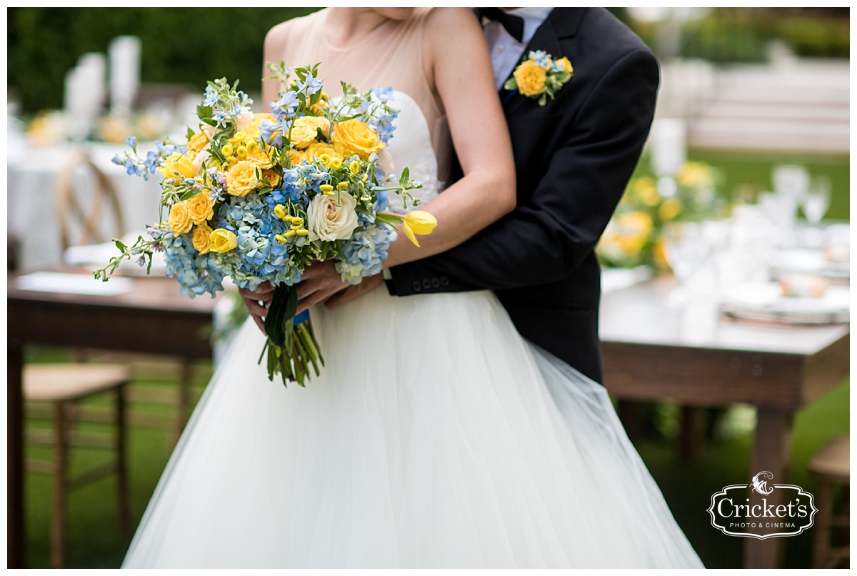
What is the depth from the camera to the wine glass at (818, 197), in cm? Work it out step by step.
Edge pixels: (827, 177), (808, 222)
Physical size across the line of sight ~ 22.6 cm
Size in pixels = sqrt((827 - 808)**2 + (222 - 177)**2) = 49 px
Focal length ~ 1000 px
Distance = focal length * physical size / size in pixels = 1000 * 22.6 / 49 = 461.2 cm
